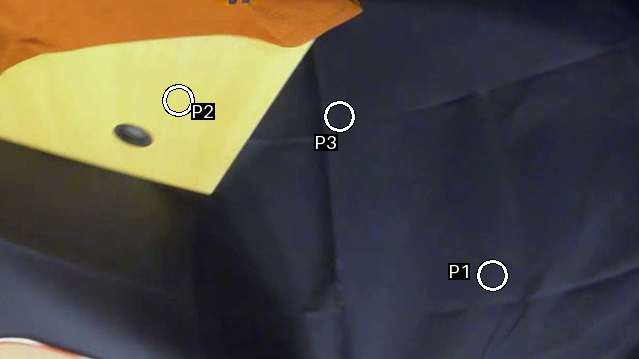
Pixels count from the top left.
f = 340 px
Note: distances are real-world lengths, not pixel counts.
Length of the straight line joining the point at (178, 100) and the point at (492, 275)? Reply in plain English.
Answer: Measured point to point, the point at (178, 100) and the point at (492, 275) are 18.1 inches apart.
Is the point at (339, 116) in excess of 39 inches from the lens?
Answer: No.
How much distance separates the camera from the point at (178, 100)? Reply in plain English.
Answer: The camera sees the point at (178, 100) at a depth of 11.8 inches.
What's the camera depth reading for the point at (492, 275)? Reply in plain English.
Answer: The point at (492, 275) has a depth from the camera of 15.2 inches.
